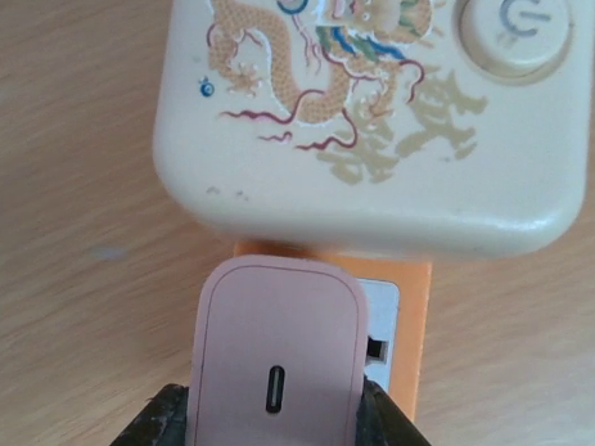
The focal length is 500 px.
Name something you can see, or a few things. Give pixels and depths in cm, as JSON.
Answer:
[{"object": "cream dragon-printed adapter", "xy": [374, 71], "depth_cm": 6.8}, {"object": "pink plug", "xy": [274, 405], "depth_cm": 7.8}, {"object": "orange socket", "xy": [411, 339], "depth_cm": 12.2}]

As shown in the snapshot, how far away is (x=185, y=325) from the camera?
15.1 centimetres

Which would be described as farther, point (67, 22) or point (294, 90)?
point (67, 22)

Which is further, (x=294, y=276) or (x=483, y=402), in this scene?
(x=483, y=402)

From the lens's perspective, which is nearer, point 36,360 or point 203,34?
point 203,34

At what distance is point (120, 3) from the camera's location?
6.17 inches

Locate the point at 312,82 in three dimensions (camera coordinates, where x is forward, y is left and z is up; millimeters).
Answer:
(67, -2, 18)

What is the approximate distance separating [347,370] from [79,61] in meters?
0.13

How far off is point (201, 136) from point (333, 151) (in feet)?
0.06

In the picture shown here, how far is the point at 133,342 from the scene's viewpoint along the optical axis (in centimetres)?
15.0

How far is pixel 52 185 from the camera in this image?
0.15 meters

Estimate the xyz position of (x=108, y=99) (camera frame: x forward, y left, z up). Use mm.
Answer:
(155, 59, 39)

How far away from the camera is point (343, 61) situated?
0.07 m

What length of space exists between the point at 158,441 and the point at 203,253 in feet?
0.29

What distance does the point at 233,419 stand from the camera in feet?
0.25

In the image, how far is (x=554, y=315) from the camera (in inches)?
6.20

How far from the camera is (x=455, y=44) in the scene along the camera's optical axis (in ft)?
0.23

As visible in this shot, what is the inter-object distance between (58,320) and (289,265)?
10.4cm
